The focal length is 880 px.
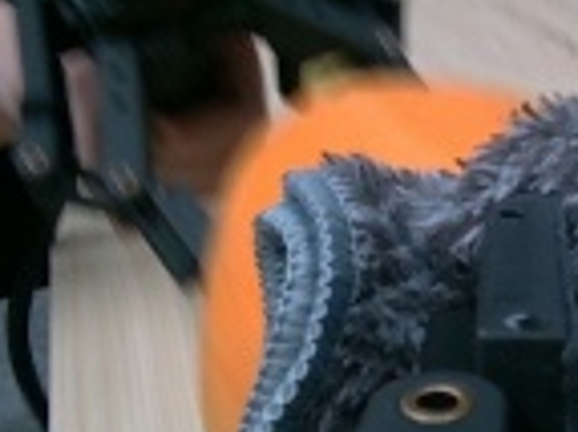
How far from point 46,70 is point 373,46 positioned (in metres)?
0.087

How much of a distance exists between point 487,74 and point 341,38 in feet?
0.618

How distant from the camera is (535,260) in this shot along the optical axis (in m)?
0.081

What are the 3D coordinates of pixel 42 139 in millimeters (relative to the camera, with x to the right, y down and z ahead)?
(-59, -20, 243)

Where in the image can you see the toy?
(345, 147)

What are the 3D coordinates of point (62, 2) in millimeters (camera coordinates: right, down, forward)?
(-60, -59, 264)

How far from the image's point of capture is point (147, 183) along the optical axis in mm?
235

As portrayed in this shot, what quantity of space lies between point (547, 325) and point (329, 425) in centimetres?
2.6

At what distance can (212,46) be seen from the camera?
27.6 centimetres

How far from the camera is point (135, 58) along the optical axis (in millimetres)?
260

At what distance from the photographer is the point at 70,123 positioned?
251mm

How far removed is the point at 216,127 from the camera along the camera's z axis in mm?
302

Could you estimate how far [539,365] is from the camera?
7.0cm

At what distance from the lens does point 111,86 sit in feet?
0.827
